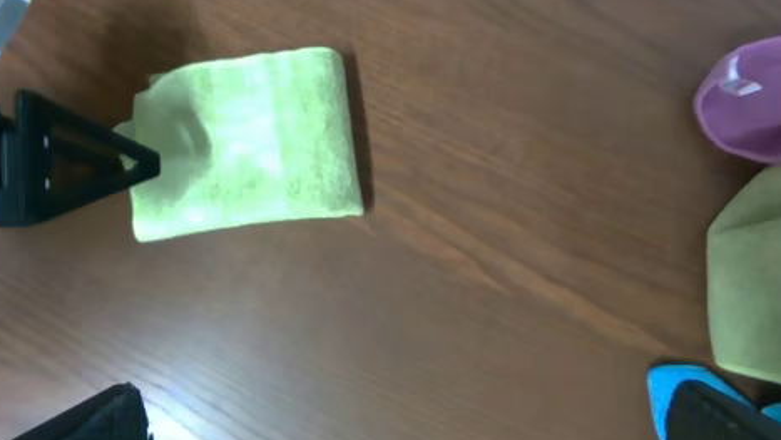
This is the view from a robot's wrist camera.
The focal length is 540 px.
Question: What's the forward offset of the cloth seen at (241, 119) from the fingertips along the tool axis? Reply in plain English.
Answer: The remaining forward travel before the fingers are even with the cloth seen at (241, 119) is 0.286 metres.

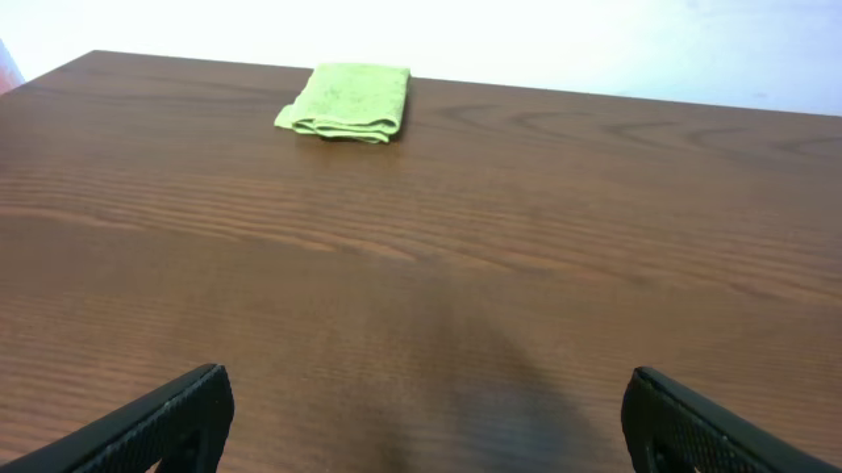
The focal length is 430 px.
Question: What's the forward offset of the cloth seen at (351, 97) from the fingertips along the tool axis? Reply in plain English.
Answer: The remaining forward travel before the fingers are even with the cloth seen at (351, 97) is 0.416 metres.

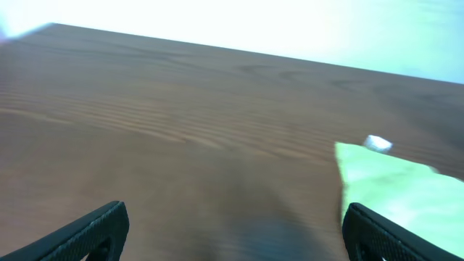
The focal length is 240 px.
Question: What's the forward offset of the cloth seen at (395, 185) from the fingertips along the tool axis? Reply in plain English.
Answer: The remaining forward travel before the fingers are even with the cloth seen at (395, 185) is 0.145 metres.

